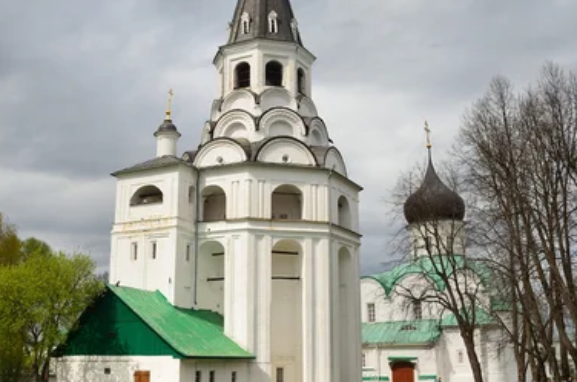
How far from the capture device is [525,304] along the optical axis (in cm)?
3186

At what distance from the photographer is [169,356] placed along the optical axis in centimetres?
2967

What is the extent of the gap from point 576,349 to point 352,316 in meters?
10.3

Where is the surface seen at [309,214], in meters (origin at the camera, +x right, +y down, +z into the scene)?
(0.93, 1.04, 35.71)

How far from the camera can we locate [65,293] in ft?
102

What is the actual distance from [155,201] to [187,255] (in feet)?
9.95

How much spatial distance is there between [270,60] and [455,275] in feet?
45.0

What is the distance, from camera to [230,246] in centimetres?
3439

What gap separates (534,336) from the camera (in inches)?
1364

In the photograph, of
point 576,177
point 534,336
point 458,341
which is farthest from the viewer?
point 458,341

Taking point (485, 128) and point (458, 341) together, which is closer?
point (485, 128)

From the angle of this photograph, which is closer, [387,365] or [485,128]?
[485,128]

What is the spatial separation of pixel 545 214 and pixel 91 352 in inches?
726

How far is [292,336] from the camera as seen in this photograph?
116ft

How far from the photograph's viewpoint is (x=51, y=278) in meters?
31.1

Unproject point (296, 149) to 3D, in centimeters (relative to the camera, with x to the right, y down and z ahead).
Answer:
(39, -194, 3647)

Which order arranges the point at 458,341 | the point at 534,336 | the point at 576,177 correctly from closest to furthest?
the point at 576,177
the point at 534,336
the point at 458,341

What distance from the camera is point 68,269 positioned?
31525mm

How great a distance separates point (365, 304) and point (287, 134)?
24730mm

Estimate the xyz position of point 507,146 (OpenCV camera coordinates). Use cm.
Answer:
(852, -175, 3096)

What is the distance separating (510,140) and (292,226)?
10052mm

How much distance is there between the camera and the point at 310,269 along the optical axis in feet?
115
